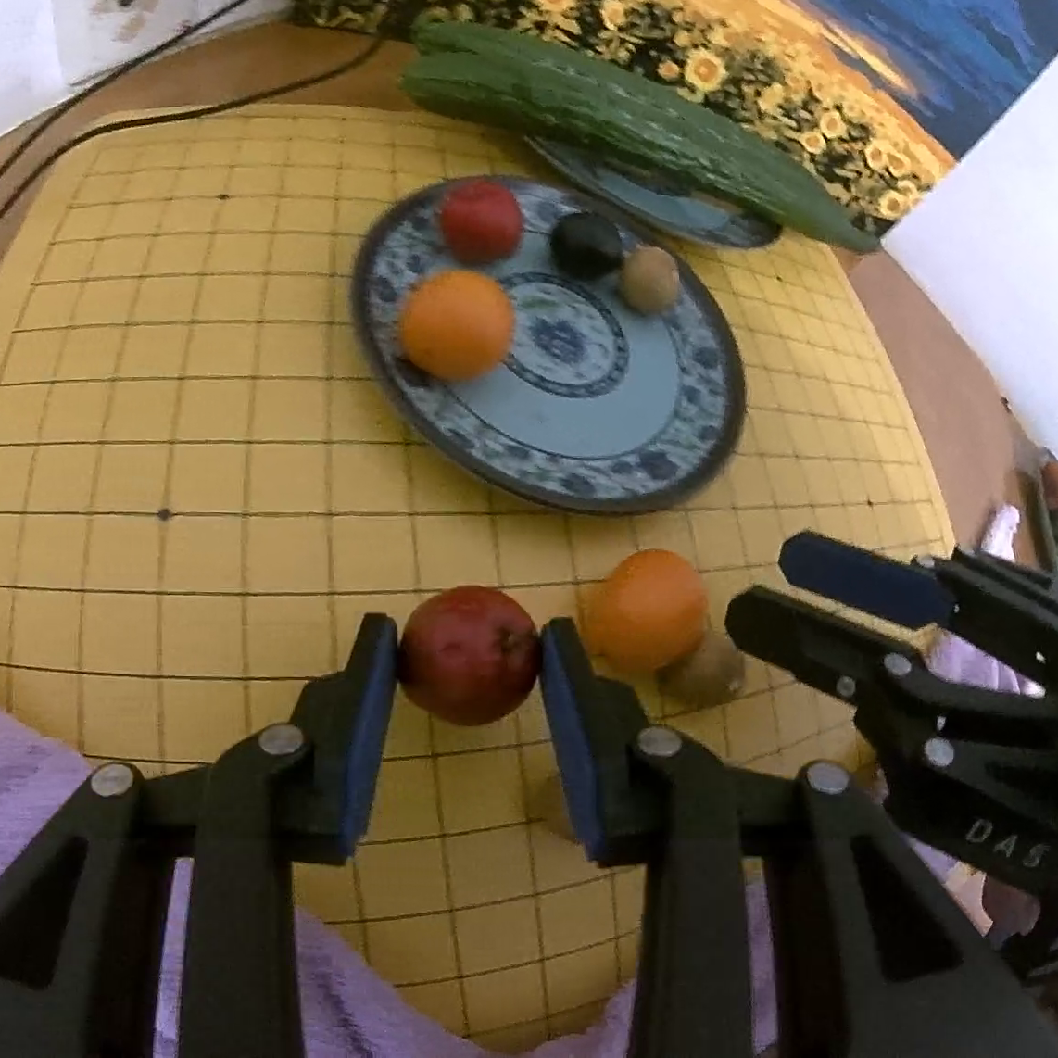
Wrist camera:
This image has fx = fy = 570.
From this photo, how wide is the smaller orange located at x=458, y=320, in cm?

3.3 centimetres

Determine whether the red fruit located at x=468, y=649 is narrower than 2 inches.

yes

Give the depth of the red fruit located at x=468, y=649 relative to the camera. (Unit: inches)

4.3 inches

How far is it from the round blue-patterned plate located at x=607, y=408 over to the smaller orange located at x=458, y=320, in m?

0.065 metres

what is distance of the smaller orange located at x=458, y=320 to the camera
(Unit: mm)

153 millimetres

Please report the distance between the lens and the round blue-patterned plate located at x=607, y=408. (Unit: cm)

18.8 centimetres

